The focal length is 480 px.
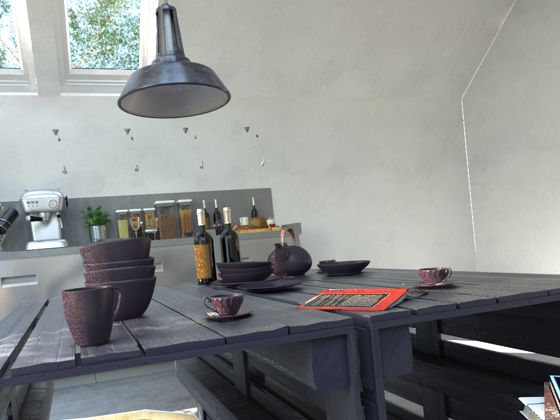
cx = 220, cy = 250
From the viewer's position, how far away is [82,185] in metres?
4.13

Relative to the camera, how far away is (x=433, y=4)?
4404mm

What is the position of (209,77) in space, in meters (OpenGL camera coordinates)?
(-0.03, 0.61, -1.67)

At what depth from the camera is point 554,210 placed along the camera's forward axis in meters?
4.44

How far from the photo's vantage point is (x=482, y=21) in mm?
4672

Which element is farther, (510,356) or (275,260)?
(275,260)

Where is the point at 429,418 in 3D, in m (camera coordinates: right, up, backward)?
(0.85, -0.69, -1.97)

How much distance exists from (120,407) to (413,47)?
4254 millimetres

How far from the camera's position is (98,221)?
3.94m

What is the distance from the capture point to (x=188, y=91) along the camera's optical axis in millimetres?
1964

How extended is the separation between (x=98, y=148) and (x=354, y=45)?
2.57 m

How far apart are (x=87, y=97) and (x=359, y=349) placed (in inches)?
148

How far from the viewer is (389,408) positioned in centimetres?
224

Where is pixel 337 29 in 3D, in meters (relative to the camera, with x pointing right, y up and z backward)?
(1.08, 2.00, -4.33)

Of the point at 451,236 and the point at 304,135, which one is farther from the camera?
the point at 451,236

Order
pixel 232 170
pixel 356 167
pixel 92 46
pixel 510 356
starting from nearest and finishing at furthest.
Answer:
1. pixel 510 356
2. pixel 92 46
3. pixel 232 170
4. pixel 356 167

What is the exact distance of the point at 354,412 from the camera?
979mm

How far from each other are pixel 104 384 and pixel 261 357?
8.75ft

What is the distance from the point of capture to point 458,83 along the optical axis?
516 centimetres

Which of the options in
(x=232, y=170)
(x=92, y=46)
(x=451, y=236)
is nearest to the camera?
(x=92, y=46)

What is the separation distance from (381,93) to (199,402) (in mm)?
4201

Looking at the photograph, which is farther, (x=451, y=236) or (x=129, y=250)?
(x=451, y=236)

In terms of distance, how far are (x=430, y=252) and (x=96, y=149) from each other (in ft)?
11.8
